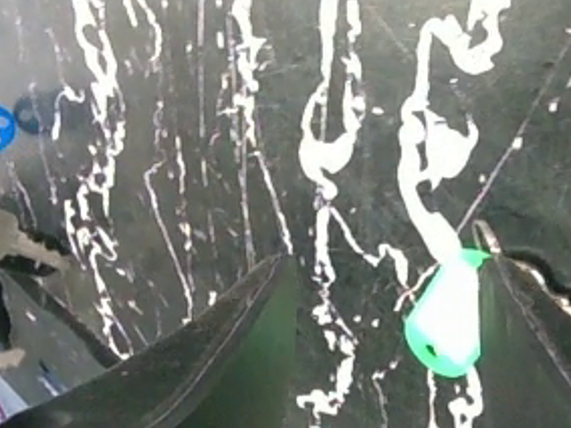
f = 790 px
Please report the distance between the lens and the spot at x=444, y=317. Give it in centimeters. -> 21.3 centimeters.
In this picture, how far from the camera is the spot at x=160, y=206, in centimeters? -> 32.7 centimeters.
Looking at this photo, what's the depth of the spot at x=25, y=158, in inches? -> 16.6 inches.
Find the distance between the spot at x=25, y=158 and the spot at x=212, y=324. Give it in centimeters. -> 33.9 centimeters.
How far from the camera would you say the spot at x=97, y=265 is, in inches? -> 15.9 inches.
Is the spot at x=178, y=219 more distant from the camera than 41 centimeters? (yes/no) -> No.
